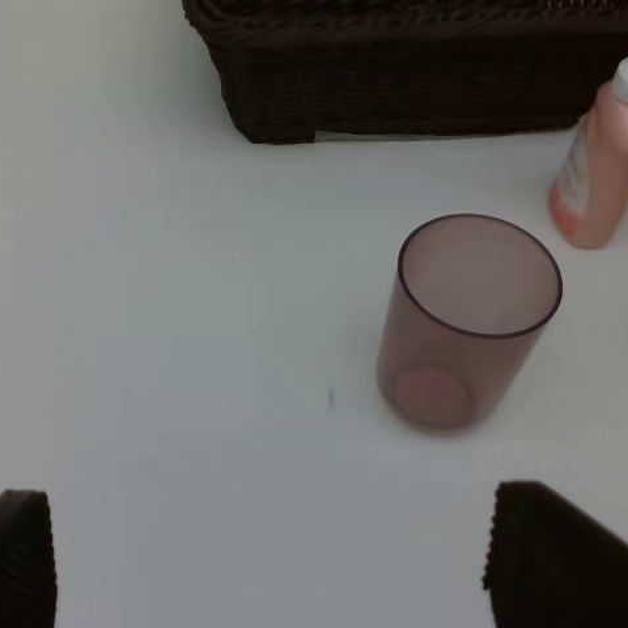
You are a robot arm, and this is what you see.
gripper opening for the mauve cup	2.5 inches.
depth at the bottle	16.5 inches.
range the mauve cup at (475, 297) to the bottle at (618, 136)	5.1 inches.
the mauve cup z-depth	14.8 inches.
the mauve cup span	4.1 inches.
